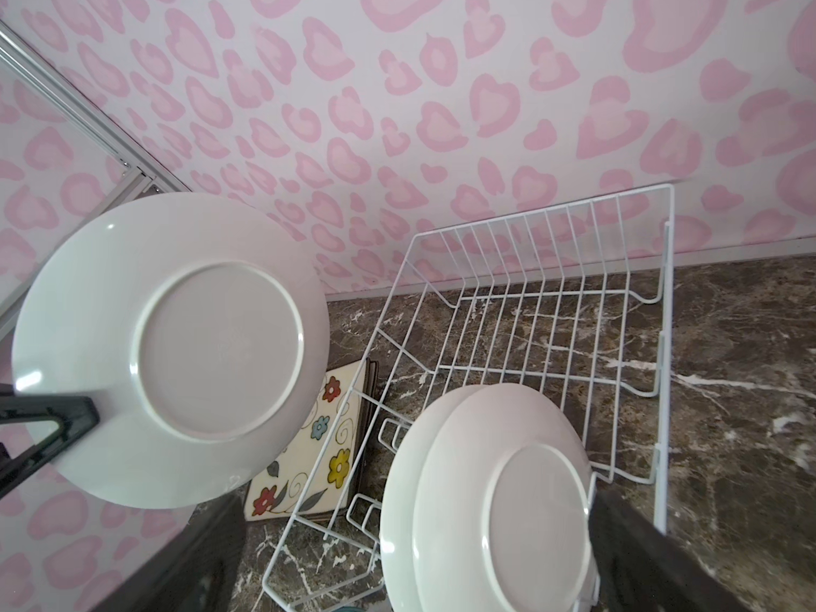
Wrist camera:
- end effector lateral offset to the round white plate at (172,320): 14.4 cm left
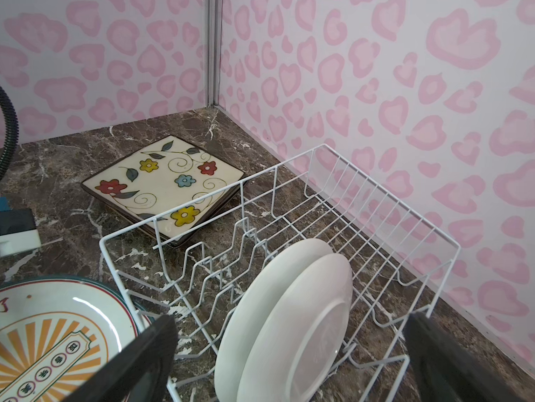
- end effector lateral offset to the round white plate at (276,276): 1.4 cm left
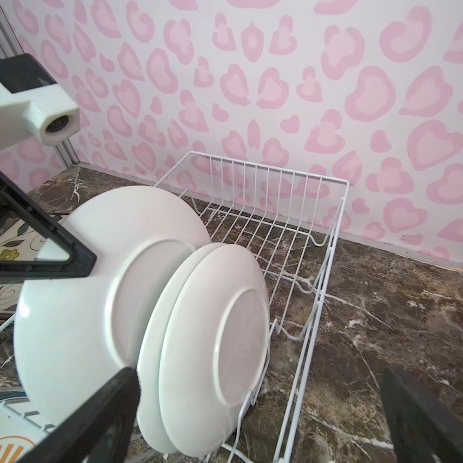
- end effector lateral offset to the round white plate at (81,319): 11.8 cm left
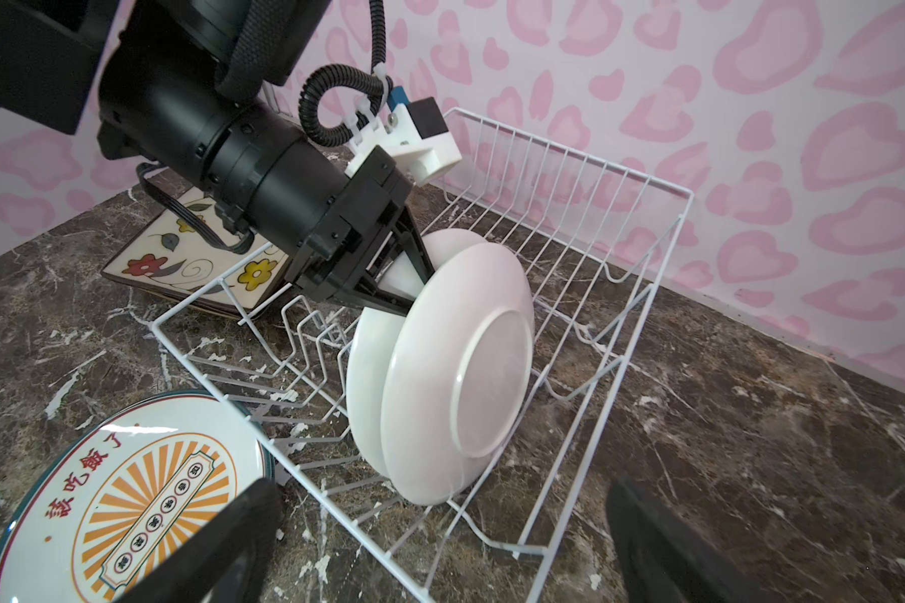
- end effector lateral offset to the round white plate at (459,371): 1.1 cm right
